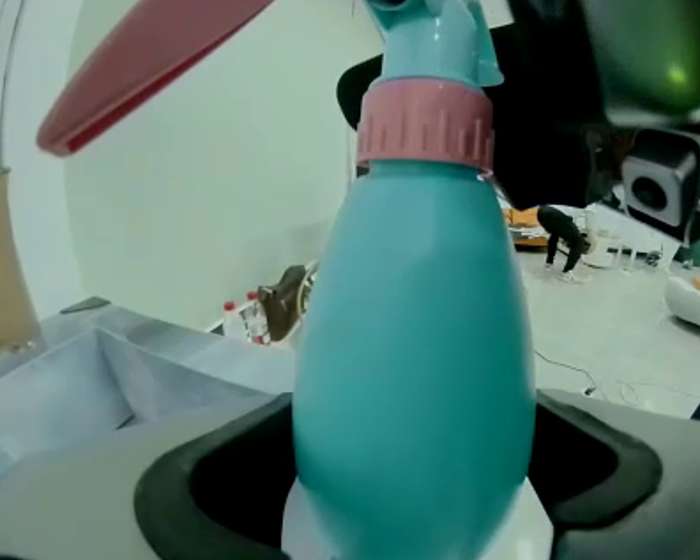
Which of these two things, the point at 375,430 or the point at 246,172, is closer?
the point at 375,430

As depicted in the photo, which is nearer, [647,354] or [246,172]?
[246,172]

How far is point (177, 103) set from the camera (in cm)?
62.5

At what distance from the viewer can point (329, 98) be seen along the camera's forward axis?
4.831ft

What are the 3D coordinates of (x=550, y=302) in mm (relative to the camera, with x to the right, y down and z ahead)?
(1896, 252, 2092)

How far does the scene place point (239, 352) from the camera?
0.23 m

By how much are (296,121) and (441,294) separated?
1404 mm

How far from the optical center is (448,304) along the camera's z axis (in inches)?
2.38

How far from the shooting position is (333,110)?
153.8 centimetres

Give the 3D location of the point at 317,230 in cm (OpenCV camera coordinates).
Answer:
(-19.6, -28.9, 157.1)

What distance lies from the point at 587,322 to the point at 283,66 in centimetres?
279.1

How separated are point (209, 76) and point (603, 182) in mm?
1027

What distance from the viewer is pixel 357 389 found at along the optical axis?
2.66 inches

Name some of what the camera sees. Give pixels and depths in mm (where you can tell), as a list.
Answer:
- spray bottle (410,361): 62 mm
- long pink trigger (195,25)
- ribbed pink collar (425,128): 61 mm

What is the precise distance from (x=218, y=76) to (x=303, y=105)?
584mm

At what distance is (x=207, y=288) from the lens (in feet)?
2.84

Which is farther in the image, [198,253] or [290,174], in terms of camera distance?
[290,174]

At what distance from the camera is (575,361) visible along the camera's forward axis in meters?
1.38
